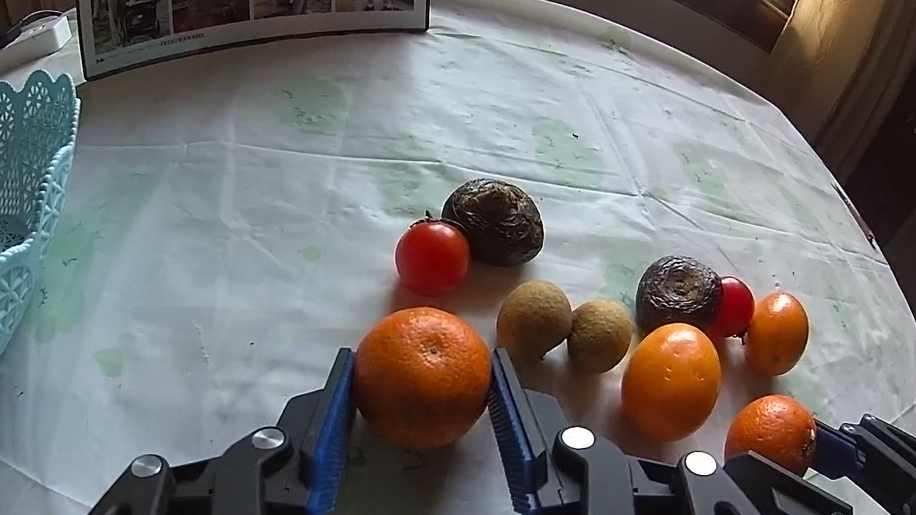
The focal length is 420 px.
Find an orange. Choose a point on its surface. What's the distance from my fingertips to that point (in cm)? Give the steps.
Where the fingertips would meet: pixel (419, 365), depth ≈ 13.1 cm
Orange: pixel (422, 376), depth ≈ 9.9 cm
Forward = object depth - fingertip depth = 9.9 - 13.1 = -3.2 cm
Right of the fingertips ≈ 0.1 cm
Down from the fingertips ≈ -0.5 cm
Total distance = √(forward² + right² + down²) = √((-3.2)² + 0.1² + (-0.5)²) = 3.2 cm
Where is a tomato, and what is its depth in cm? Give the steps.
Pixel: (432, 251)
Opposite edges: (432, 219), (432, 296)
Apparent span = 296 - 219 = 77 px
Real span ≈ 2.7 cm
Distance = focal length × real span / apparent span = 420 × 2.7 / 77 = 14.7 cm
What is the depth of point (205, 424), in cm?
11.1
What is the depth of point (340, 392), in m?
0.099
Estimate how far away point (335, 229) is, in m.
0.168
